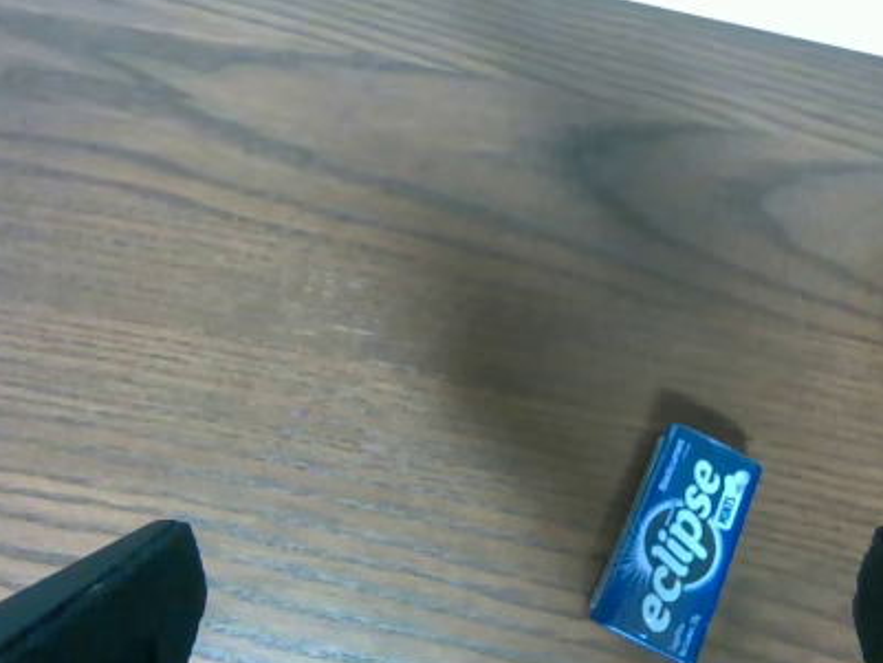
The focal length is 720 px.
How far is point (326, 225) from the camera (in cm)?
30.3
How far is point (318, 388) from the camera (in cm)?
28.0
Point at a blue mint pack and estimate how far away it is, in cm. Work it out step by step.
Pixel: (655, 602)
Edge pixels: (639, 642), (722, 445)
Span in pixels = sqrt((722 - 639)**2 + (642 - 445)**2) = 214 px
Actual span ~ 7.6 cm
Depth = focal length * actual span / span in pixels = 720 * 7.6 / 214 = 25.6 cm
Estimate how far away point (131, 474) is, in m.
0.261
